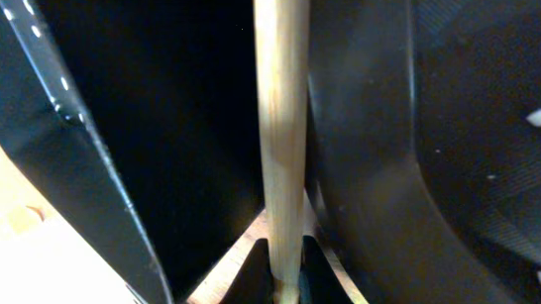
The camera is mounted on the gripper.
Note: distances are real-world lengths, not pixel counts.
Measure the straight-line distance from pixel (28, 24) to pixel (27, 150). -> 85 mm or so.
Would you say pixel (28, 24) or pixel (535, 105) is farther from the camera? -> I'd go with pixel (28, 24).
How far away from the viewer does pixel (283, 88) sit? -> Around 56 mm.
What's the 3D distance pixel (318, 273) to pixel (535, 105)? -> Roughly 50 mm.
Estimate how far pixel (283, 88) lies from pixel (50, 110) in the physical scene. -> ~257 mm
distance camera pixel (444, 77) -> Approximately 45 mm.
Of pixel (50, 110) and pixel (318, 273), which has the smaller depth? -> Pixel (318, 273) is in front.
